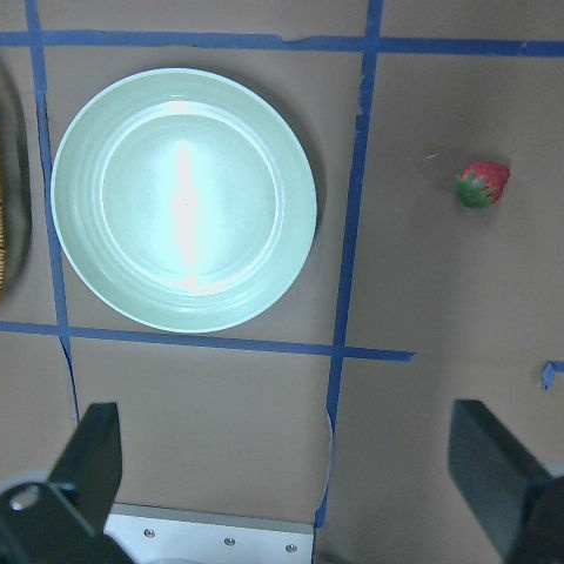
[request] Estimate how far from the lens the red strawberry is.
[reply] 0.370 m
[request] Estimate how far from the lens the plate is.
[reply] 0.417 m
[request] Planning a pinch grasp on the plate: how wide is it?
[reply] 0.196 m
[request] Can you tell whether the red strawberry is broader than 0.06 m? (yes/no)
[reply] no
